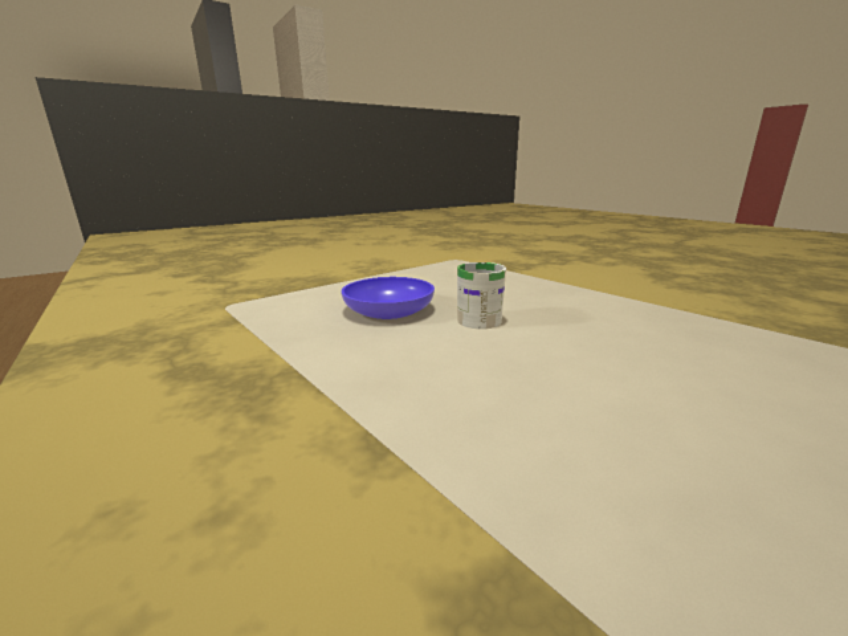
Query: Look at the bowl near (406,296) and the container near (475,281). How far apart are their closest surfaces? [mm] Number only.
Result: 23
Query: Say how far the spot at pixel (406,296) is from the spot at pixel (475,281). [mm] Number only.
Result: 98
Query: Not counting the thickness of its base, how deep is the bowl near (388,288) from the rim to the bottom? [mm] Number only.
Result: 19
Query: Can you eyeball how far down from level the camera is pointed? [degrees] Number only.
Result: 21
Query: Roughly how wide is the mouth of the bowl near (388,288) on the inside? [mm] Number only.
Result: 77
